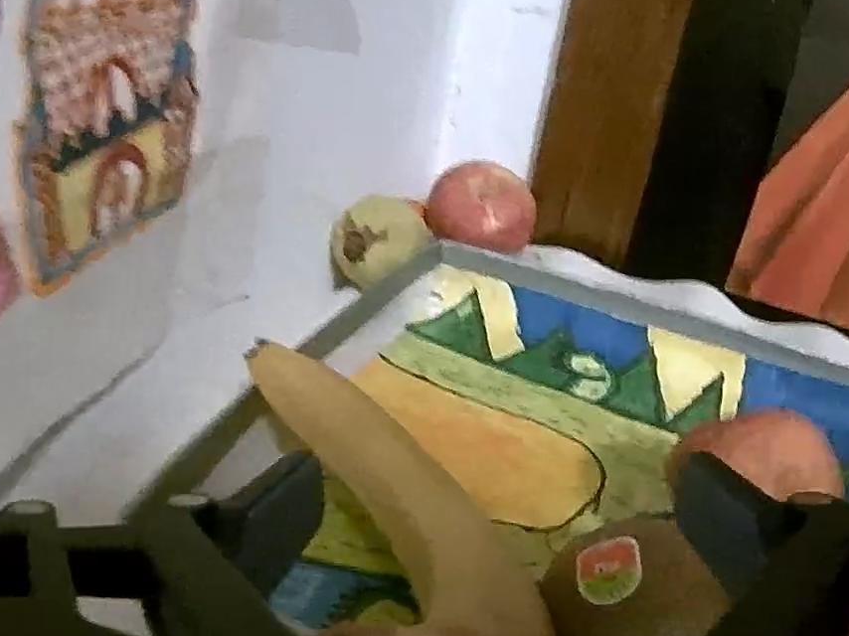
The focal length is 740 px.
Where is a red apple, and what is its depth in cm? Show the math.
Position in the image: (479, 203)
Edge pixels: (430, 191), (534, 216)
Apparent span = sqrt((534 - 430)**2 + (216 - 191)**2) = 107 px
True span ~ 6.4 cm
Distance from the camera = focal length * true span / apparent span = 740 * 6.4 / 107 = 44.3 cm
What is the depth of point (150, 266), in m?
0.233
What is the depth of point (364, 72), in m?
0.362
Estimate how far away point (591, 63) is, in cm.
46.0
